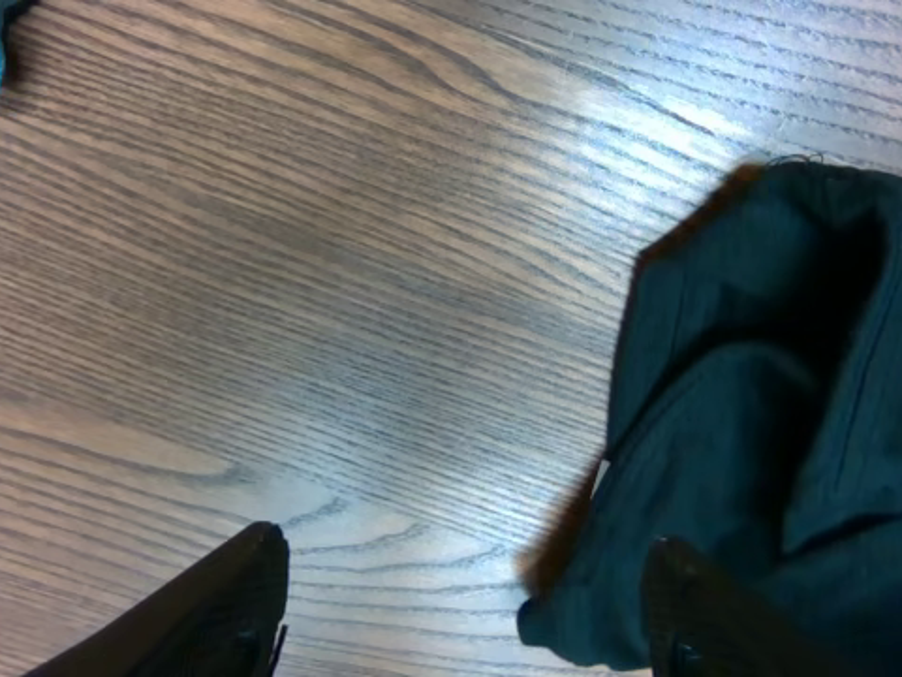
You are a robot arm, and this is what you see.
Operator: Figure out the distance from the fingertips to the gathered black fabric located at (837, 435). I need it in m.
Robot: 0.144 meters
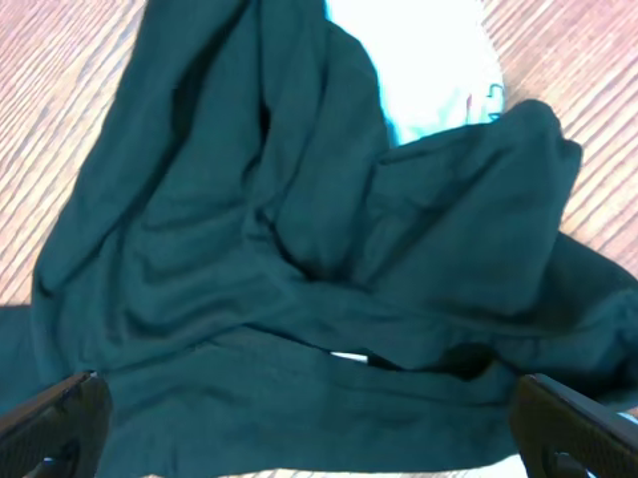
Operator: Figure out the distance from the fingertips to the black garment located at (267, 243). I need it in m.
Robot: 0.206 meters
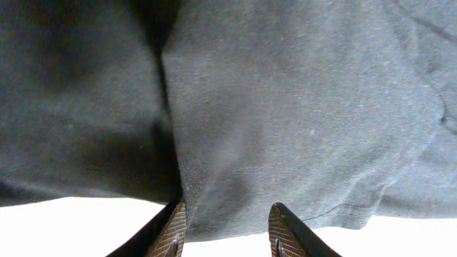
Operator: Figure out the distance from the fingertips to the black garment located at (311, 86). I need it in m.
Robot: 0.065 meters
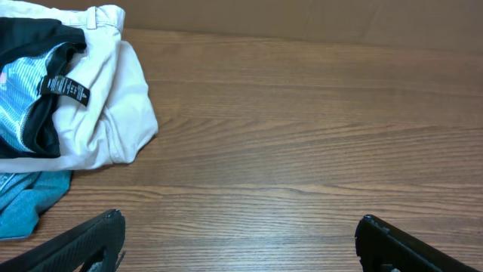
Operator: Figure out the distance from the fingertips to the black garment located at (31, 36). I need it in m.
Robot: 0.374 meters
